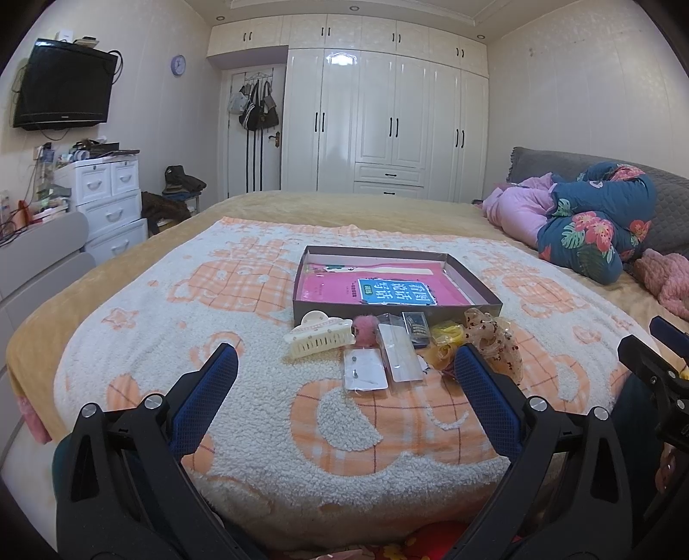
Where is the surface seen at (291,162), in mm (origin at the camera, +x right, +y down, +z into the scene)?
(-561, -1209, 2648)

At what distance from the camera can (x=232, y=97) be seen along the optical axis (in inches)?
105.22

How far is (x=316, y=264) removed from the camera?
0.531m

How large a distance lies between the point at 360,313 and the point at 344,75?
9.617 ft

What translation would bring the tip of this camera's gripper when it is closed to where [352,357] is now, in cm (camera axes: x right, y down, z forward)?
(0.9, 5.3, 14.1)

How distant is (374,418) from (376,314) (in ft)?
0.464

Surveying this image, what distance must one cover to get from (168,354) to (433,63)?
11.180ft

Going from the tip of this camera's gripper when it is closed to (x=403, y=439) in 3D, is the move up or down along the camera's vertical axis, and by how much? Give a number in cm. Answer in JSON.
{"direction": "down", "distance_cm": 10.6}

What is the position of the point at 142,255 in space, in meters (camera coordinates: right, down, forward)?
(-0.491, -0.047, 0.509)

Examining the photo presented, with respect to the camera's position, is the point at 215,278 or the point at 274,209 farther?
the point at 274,209

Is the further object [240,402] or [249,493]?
[240,402]

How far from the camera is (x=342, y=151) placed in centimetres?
263.1

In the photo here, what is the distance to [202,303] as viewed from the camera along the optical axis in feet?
1.178

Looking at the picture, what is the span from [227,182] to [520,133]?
356.4cm

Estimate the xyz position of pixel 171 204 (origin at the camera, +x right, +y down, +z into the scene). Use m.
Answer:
(-1.161, -0.472, 1.473)

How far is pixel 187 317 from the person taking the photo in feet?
1.048

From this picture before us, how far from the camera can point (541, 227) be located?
0.792m

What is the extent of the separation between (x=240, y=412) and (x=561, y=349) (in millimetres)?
419

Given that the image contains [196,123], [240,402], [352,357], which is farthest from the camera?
[196,123]

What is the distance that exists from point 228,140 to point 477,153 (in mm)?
3154

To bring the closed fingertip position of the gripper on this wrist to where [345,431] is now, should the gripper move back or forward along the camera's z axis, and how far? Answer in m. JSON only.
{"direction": "forward", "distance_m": 0.067}

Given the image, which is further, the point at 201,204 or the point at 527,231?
the point at 201,204

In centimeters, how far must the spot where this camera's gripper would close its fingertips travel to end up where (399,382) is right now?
14.2

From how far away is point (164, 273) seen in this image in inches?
16.96

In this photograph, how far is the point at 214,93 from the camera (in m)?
2.468

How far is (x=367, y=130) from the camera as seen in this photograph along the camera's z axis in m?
2.544

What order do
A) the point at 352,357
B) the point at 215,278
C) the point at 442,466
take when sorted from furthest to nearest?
the point at 215,278
the point at 352,357
the point at 442,466
